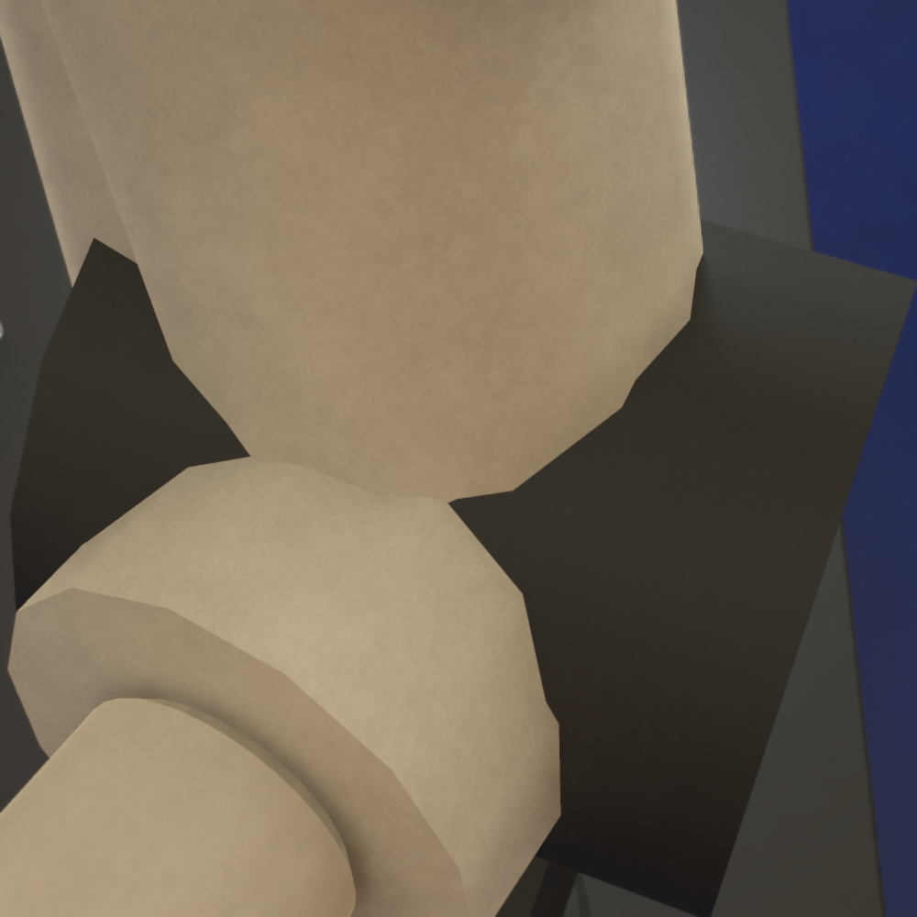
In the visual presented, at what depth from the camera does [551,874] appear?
0.46 meters

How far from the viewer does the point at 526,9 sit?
204 mm

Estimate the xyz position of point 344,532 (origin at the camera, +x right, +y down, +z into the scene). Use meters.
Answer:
(-0.015, 0.010, 0.240)

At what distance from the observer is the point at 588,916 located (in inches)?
22.64

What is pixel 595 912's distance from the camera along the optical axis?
0.61 m

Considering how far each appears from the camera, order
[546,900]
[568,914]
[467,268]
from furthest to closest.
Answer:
[568,914] → [546,900] → [467,268]

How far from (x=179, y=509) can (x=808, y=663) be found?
0.46 metres

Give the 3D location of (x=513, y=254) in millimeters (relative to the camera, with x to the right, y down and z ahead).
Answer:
(7, -25, 222)

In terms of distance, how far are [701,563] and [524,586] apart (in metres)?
0.02

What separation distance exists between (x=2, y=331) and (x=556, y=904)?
0.38m

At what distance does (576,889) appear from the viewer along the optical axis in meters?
0.58

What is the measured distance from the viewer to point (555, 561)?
0.799 ft

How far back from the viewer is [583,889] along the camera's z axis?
58.1 cm

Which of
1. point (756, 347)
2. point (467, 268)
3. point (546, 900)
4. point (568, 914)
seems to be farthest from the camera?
point (568, 914)

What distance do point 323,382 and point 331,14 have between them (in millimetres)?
53

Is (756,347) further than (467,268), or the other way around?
(756,347)

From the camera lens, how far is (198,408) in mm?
254

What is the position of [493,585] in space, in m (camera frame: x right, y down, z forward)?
(0.005, 0.017, 0.244)

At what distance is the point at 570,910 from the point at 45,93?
1.292 ft

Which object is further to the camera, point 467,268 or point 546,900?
point 546,900

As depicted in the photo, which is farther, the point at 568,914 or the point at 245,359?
the point at 568,914

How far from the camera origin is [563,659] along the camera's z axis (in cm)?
24.6

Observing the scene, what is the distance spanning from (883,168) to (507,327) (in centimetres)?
165.2
